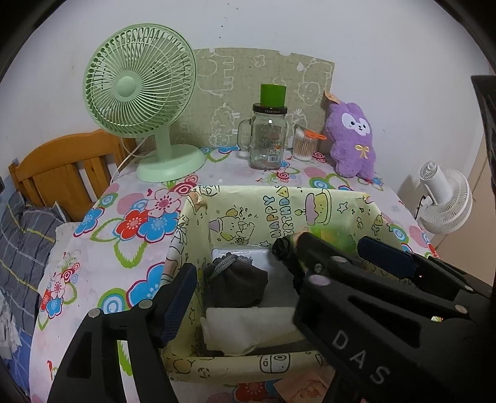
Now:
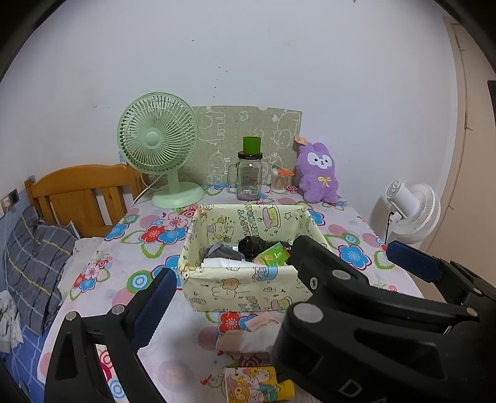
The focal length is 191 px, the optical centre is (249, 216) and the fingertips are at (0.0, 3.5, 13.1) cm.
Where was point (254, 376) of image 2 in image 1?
out of view
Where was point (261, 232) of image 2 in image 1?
[298, 231]
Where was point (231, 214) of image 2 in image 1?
[252, 203]
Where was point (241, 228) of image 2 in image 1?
[266, 226]
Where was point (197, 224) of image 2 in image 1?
[189, 224]
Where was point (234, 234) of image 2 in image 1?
[254, 234]
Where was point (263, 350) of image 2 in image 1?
out of view
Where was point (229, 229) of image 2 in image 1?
[246, 226]
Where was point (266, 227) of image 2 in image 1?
[308, 224]
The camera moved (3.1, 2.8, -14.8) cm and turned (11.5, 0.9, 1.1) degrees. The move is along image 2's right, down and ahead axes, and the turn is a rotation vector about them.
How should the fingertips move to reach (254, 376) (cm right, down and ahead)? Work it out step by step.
Same point in image 1: out of view, so can't triangulate
Estimated depth ~ 15.5 cm
Right of the camera ~ 0.4 cm
Down from the camera ~ 17.5 cm
From the fingertips = (right, down, depth) - fingertips = (0.4, 17.5, 15.5) - (0.0, 3.5, 13.1) = (0.4, 14.0, 2.4) cm
Between the fingers? no
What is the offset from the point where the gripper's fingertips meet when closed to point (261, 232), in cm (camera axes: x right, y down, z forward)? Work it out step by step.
Same point in image 1: (298, 231)
Lens distortion: small
Corrected for the turn = (298, 231) rotated by (-11.5, -0.9, -1.1) degrees = (297, 270)
Shift in y = 270 - 232 = 38 px
Pixels from centre = 270 - 216 = 54 px
Depth = (focal length * move down - pixels from centre * move ahead) / shift = (191 * 2.8 - 54 * (-14.8)) / 38 = (534.8 - (-799.2)) / 38 = 1334 / 38 = 35.1 cm
Right of the camera = (x - centre x) * depth / focal length = (261 - 249) * 35.1 / 191 = 2.2 cm
Down from the camera = (y - centre y) * depth / focal length = (232 - 216) * 35.1 / 191 = 2.9 cm
From the fingertips = (right, down, depth) - fingertips = (2.2, 2.9, 35.1) - (0.0, 3.5, 13.1) = (2.2, -0.6, 22.0) cm
Between the fingers? no
